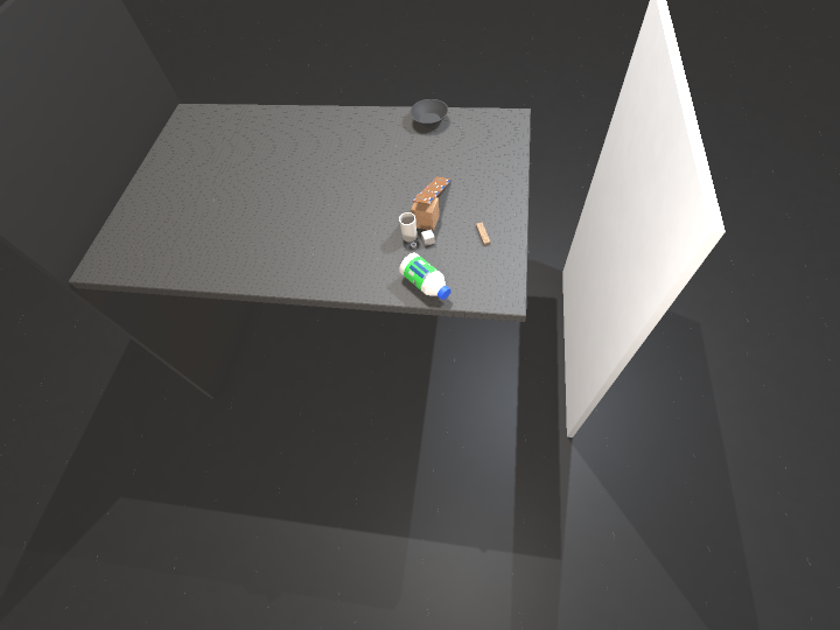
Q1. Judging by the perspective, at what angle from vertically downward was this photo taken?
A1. 31 deg

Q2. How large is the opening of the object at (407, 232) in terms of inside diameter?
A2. 1.4 in

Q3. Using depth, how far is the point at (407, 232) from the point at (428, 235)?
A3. 2.0 in

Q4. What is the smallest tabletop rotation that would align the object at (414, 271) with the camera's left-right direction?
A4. 47 deg

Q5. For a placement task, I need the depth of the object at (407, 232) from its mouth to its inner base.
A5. 2.4 in

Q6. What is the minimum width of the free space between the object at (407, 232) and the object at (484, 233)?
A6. 5.8 in

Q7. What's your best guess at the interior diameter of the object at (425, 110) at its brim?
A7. 4.1 in

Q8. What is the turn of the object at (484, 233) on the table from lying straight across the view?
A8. 77 deg

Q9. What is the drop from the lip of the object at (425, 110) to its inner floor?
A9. 1.2 in

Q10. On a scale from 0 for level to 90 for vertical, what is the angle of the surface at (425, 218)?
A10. 89 deg

